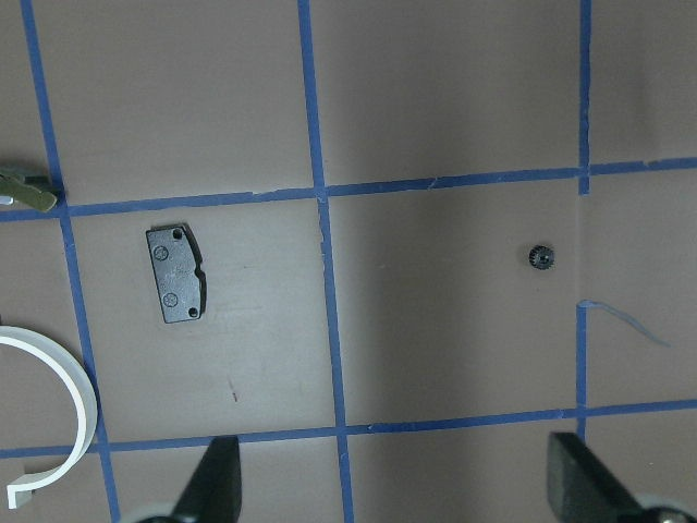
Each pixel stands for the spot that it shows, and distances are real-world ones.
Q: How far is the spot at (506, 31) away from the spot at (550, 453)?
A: 40.1 centimeters or so.
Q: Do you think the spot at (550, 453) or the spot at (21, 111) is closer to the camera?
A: The spot at (550, 453) is closer.
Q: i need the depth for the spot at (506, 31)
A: Somewhere near 44.1 centimeters.
